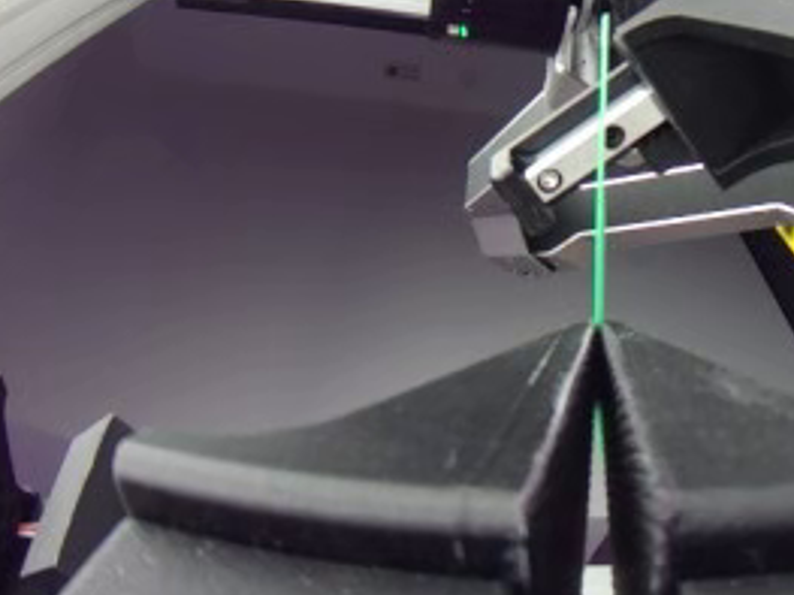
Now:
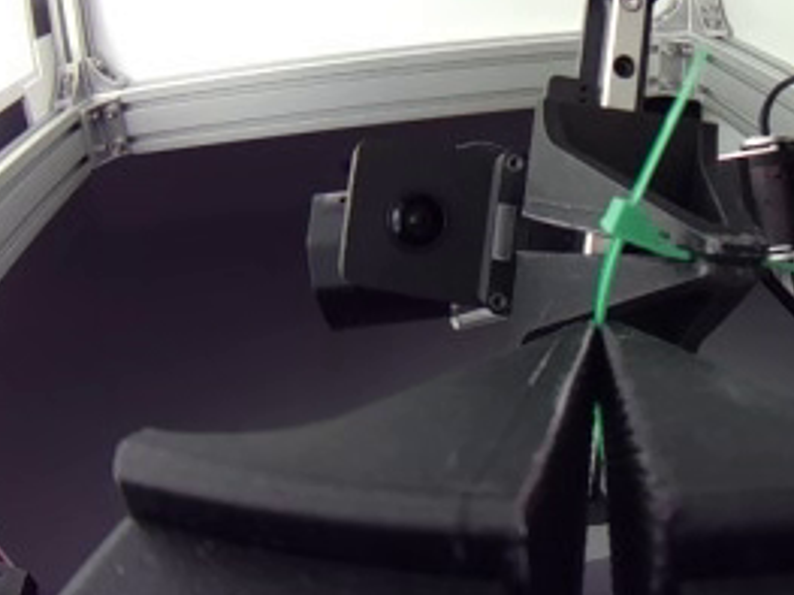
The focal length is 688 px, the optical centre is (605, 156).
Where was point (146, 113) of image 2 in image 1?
out of view
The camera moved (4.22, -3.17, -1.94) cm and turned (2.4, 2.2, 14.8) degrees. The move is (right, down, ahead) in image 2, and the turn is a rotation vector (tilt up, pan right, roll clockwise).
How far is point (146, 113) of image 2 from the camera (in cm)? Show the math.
Same point in image 1: out of view, so can't triangulate
Depth by eye: about 64.9 cm
